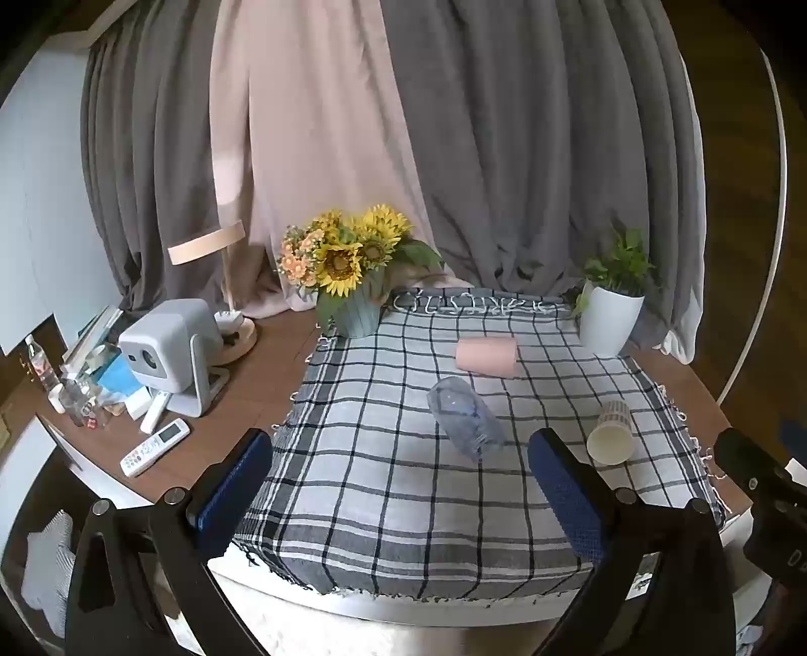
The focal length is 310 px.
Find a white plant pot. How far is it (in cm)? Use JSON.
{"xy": [608, 318], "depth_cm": 51.8}
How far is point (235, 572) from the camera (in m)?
0.299
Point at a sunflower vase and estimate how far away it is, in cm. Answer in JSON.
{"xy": [353, 273], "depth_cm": 50.6}
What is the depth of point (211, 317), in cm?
49.4
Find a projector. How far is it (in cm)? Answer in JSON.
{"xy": [172, 348], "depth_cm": 40.2}
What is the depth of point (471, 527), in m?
0.315
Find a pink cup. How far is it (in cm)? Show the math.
Position in the image: (487, 356)
Edge pixels: (455, 356), (517, 356)
Apparent span = 517 - 455 = 62 px
Physical span: about 11.0 cm
Depth = focal length * physical span / apparent span = 310 * 11.0 / 62 = 55.0 cm
